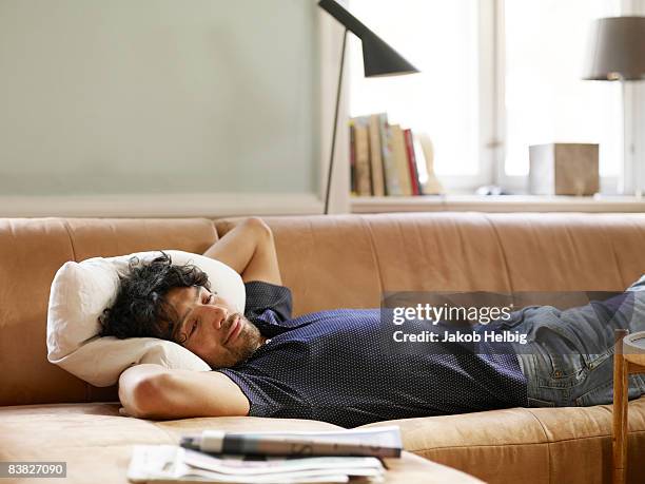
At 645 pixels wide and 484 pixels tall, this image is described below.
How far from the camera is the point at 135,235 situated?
7.97ft

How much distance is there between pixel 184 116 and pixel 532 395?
1460mm

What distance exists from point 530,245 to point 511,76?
48.3 inches

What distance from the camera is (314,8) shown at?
3.12 m

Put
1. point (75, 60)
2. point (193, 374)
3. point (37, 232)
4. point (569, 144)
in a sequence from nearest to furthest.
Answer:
point (193, 374) < point (37, 232) < point (75, 60) < point (569, 144)

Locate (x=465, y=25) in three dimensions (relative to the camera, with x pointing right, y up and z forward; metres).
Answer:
(0.57, 0.86, 3.68)

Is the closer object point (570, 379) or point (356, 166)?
point (570, 379)

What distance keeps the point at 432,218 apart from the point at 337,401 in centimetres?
87

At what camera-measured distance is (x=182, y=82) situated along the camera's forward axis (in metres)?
2.96

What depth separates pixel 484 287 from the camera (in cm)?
264

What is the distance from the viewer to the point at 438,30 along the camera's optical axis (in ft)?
12.0

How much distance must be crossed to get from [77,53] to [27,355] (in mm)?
1061

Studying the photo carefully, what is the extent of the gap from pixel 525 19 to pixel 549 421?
7.12 feet

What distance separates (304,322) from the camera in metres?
2.27

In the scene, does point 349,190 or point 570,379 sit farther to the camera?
point 349,190

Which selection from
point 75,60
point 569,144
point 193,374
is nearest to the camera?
point 193,374

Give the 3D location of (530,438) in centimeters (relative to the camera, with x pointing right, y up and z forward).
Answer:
(45, -42, 197)

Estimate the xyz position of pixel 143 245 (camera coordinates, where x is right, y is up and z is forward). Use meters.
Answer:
(-0.47, -0.01, 2.42)

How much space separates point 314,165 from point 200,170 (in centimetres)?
40

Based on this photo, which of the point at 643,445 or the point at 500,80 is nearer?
the point at 643,445

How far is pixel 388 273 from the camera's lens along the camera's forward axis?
259cm

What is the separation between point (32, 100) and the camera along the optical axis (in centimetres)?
279

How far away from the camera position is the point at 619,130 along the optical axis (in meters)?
3.82
